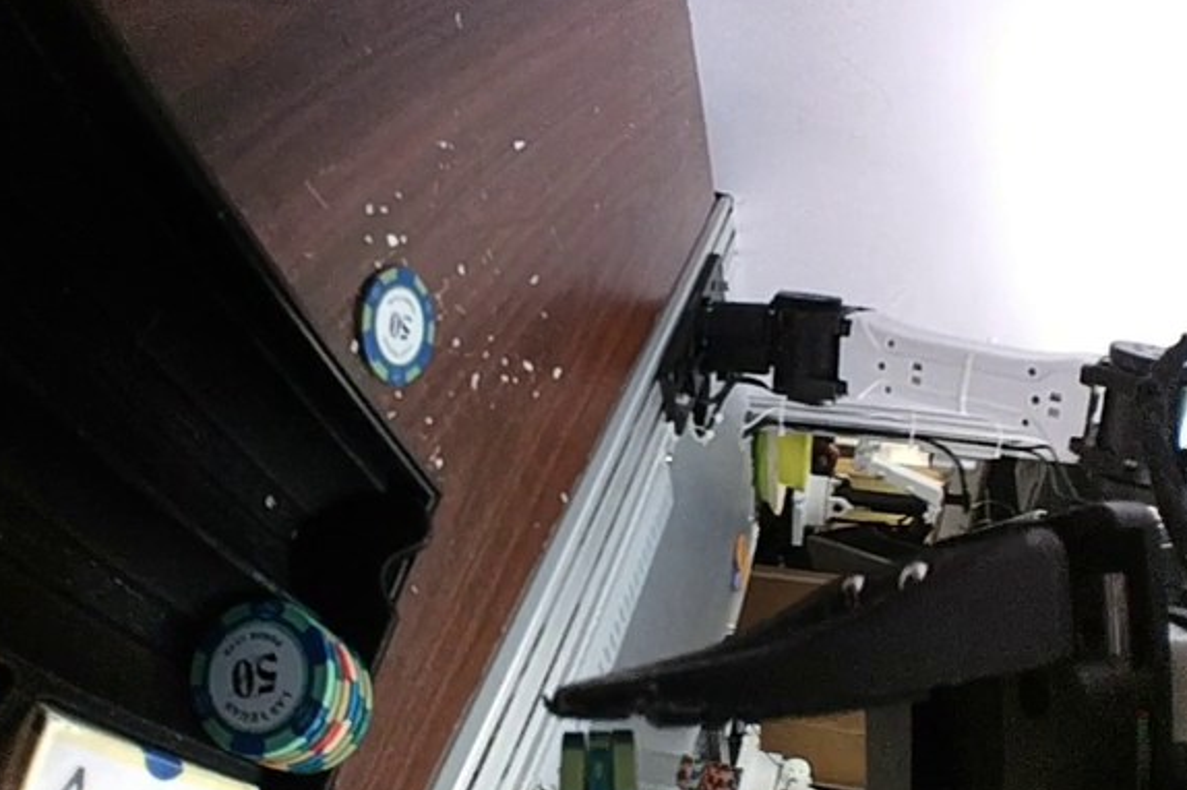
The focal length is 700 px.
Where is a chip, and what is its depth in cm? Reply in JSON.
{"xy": [396, 327], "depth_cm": 22.6}
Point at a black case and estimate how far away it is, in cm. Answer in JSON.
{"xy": [147, 453], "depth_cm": 13.6}
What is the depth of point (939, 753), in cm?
12.2
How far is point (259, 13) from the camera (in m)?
0.149
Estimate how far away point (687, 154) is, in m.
0.549
